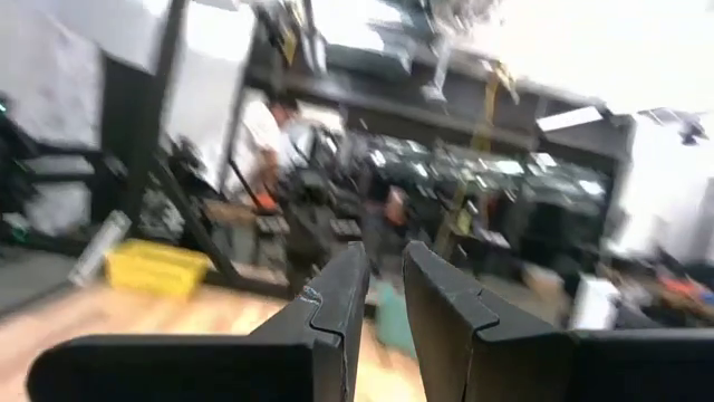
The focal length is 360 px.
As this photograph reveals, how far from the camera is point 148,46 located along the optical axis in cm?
323.9

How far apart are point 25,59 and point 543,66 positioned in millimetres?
4582

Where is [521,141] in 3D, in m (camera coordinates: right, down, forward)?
(2.035, -0.691, 4.423)

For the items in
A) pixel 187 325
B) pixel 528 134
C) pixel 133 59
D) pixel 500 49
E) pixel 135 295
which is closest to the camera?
pixel 187 325

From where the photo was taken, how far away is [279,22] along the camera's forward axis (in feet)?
11.900

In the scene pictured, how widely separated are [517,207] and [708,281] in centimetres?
182.8

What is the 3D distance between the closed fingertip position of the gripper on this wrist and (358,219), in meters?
0.530

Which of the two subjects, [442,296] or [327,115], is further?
[327,115]

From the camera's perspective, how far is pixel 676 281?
3153 mm

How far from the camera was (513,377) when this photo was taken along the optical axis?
5.0 cm

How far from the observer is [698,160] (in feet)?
12.811

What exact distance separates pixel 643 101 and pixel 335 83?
10.618ft

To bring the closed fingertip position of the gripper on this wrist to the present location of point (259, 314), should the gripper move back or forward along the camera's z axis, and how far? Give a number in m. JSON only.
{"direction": "forward", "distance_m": 0.560}

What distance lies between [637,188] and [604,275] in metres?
1.261

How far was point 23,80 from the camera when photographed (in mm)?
2628

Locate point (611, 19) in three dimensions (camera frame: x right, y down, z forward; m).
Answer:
(2.172, -1.504, 3.037)

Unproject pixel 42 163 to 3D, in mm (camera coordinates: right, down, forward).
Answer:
(-626, -69, 723)

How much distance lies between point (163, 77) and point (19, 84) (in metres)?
2.838

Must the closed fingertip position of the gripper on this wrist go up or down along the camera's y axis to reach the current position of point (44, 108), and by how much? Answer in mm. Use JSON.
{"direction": "up", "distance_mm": 712}

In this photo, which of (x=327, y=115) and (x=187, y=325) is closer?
(x=187, y=325)

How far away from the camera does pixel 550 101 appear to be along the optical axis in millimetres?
4393

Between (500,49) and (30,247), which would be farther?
(500,49)

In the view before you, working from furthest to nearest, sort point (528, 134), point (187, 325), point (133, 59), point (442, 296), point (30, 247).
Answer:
1. point (528, 134)
2. point (133, 59)
3. point (30, 247)
4. point (187, 325)
5. point (442, 296)

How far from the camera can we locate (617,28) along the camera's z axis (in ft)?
10.179

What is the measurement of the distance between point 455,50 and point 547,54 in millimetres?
919

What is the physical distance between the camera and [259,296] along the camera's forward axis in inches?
29.78

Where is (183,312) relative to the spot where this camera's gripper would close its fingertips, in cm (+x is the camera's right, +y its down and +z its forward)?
(-29.8, 17.3, 49.8)
